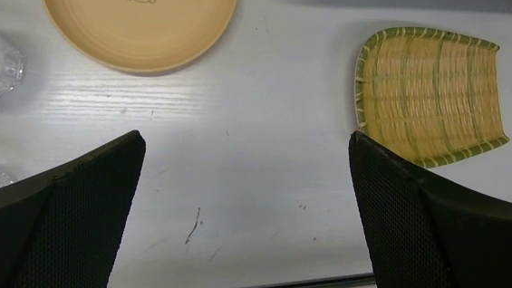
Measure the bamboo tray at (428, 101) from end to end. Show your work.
Actual size ~ 16.5 cm
Opposite edges: (422, 27), (437, 166)
Size in pixels = sqrt((437 - 422)**2 + (166 - 27)**2) = 140 px
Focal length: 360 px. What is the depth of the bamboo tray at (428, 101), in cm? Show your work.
Depth = focal length * actual size / size in pixels = 360 * 16.5 / 140 = 42.4 cm
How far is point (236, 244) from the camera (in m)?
0.39
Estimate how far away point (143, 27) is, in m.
0.38
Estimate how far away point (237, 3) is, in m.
0.41
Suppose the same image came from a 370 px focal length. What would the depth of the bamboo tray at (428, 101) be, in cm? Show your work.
Depth = focal length * actual size / size in pixels = 370 * 16.5 / 140 = 43.6 cm
